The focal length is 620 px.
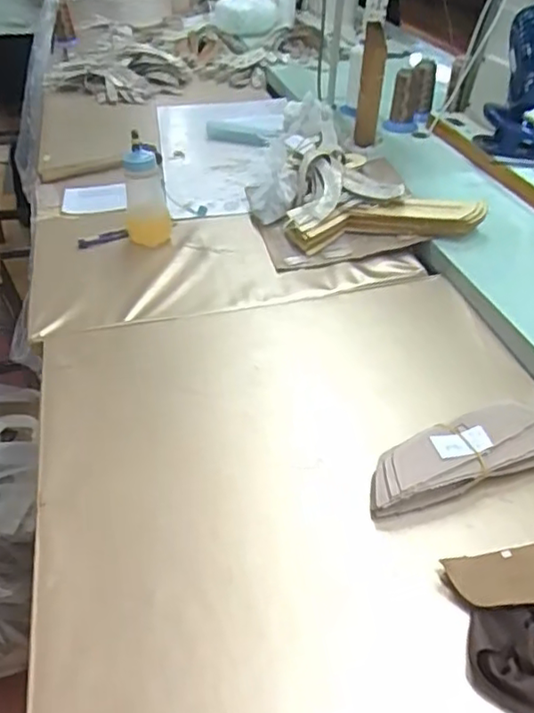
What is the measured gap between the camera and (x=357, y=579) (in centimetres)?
49.9

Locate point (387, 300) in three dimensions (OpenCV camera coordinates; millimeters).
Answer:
(155, -72, 802)

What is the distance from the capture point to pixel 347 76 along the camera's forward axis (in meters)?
1.425

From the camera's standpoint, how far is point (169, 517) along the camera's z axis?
0.537 metres

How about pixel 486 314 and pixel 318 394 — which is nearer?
pixel 318 394

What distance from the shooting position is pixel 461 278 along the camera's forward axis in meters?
0.785

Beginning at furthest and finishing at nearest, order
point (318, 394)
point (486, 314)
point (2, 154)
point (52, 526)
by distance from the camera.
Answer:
1. point (2, 154)
2. point (486, 314)
3. point (318, 394)
4. point (52, 526)

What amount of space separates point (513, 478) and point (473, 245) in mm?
410

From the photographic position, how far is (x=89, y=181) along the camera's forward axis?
1.090 meters

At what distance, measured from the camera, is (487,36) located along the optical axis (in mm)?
1146

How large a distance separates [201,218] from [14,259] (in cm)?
137.1

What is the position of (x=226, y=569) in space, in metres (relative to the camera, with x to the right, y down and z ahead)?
(-0.033, 0.172, 0.500)

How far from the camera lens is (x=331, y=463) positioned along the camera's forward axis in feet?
1.959

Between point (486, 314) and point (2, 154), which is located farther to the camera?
point (2, 154)

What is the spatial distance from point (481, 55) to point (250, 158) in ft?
1.535

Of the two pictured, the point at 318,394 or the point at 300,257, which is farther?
the point at 300,257

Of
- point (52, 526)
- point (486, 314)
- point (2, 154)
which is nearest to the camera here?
point (52, 526)

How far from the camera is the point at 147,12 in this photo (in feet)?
5.860

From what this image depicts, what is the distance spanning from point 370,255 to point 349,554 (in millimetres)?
469

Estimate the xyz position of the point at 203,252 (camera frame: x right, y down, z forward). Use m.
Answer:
(-0.092, -0.150, 0.905)

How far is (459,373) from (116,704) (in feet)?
1.492

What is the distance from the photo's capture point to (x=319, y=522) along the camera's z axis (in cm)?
53.8

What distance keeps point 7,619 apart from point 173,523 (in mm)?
516
